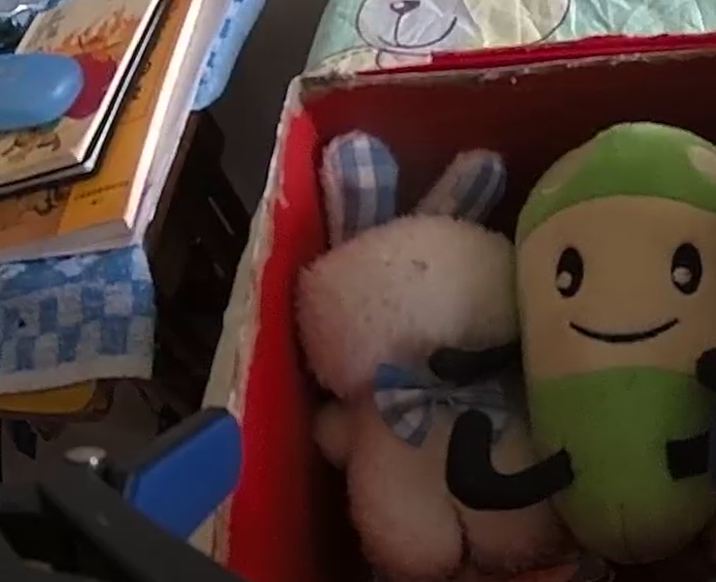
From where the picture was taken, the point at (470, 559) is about 8.6 inches away.
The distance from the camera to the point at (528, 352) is 7.9 inches.
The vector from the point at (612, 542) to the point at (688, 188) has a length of 4.0 inches.
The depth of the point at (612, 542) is 7.3 inches.
